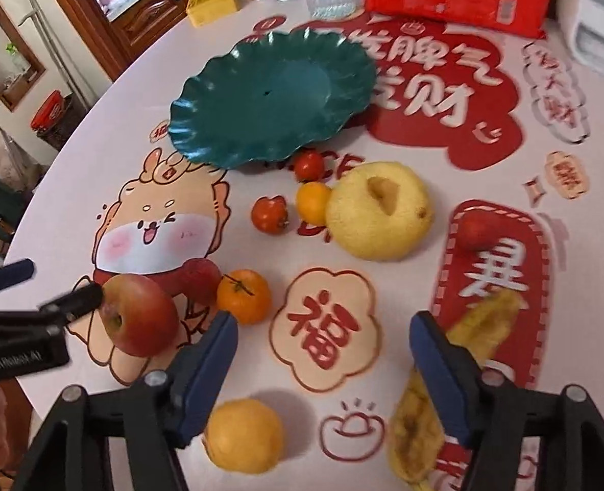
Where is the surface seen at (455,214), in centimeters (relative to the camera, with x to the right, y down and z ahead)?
(12.2, -2.4, 22.7)

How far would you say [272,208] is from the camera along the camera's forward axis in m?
0.241

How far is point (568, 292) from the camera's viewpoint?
177 millimetres

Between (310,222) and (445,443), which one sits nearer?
(445,443)

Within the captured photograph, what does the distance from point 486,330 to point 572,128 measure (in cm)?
26.7

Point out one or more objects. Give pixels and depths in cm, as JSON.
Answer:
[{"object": "spotted banana", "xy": [475, 326], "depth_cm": 16.2}, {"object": "apple", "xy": [138, 316], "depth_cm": 19.8}, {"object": "orange", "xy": [246, 441], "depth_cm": 15.5}, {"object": "tangerine", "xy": [243, 296], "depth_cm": 20.6}, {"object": "pear", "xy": [378, 209], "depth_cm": 18.3}]

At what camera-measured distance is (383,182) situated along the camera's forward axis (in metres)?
0.190

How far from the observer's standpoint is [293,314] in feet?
0.741

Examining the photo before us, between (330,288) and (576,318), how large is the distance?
20.2 centimetres

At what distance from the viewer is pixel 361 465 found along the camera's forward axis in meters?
0.171

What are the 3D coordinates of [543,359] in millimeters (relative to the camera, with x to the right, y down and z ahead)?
(173, 86, 165)

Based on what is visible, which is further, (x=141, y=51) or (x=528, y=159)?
(x=141, y=51)

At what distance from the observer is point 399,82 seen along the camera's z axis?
300 mm

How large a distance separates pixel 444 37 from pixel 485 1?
92 mm

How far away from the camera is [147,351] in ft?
0.683

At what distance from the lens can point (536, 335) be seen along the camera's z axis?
0.569ft

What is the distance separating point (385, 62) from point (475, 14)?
182mm

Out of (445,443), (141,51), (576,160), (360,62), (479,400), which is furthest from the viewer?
(141,51)
